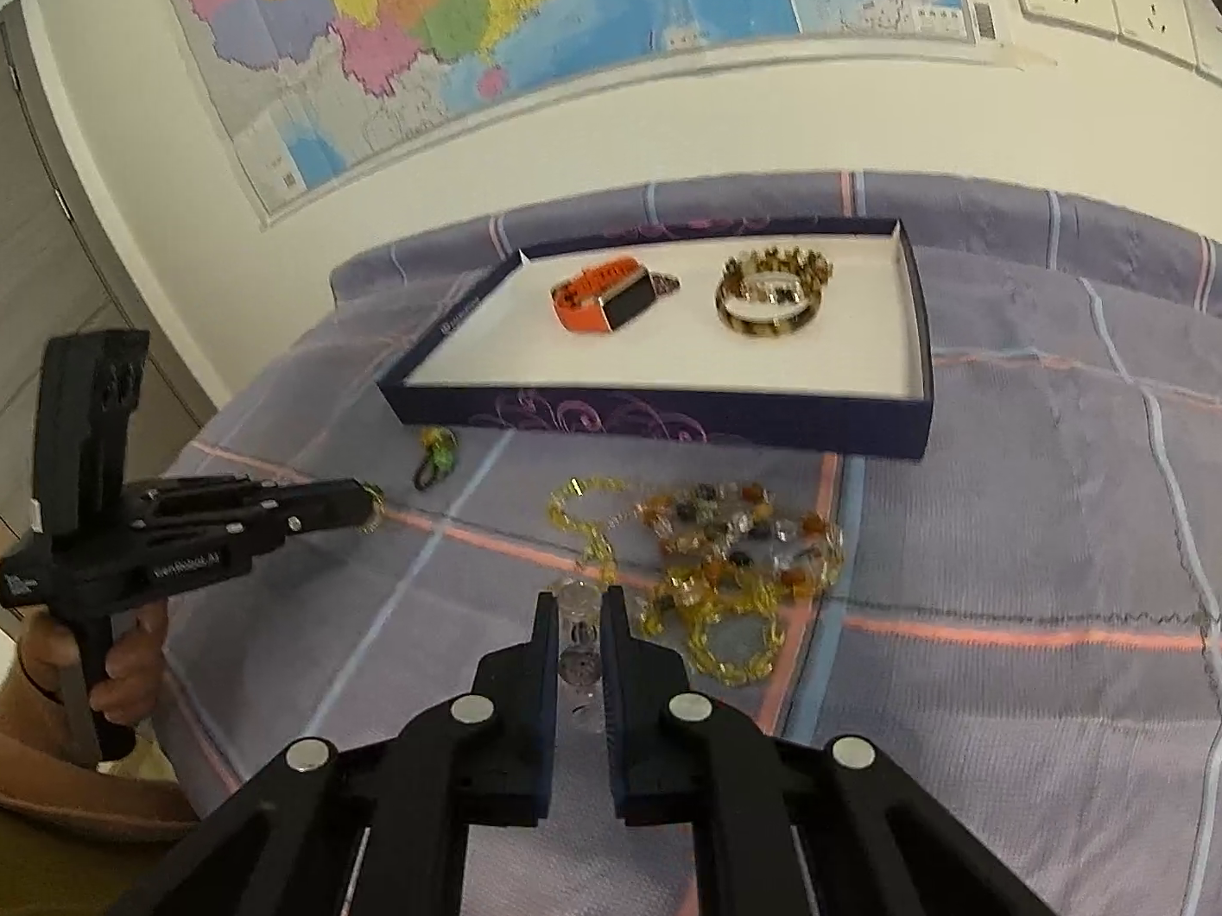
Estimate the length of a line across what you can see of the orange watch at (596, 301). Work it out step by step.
Actual size ≈ 6.5 cm
Endpoints: (559, 321), (651, 273)
Apparent size = √((651 - 559)² + (321 - 273)²) = 104 px
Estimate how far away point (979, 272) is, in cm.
23.9
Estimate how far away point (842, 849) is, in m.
0.05
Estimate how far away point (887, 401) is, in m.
0.17
